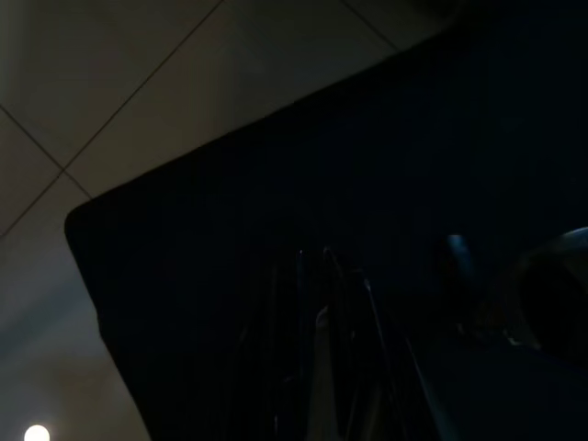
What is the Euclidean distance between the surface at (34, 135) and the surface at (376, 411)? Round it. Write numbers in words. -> thirty-five inches
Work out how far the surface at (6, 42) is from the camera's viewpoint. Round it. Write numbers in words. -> thirty inches
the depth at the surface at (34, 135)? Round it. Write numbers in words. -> twenty-nine inches
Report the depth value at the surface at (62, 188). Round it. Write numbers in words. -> twenty-nine inches
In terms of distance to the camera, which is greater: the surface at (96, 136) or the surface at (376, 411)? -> the surface at (96, 136)
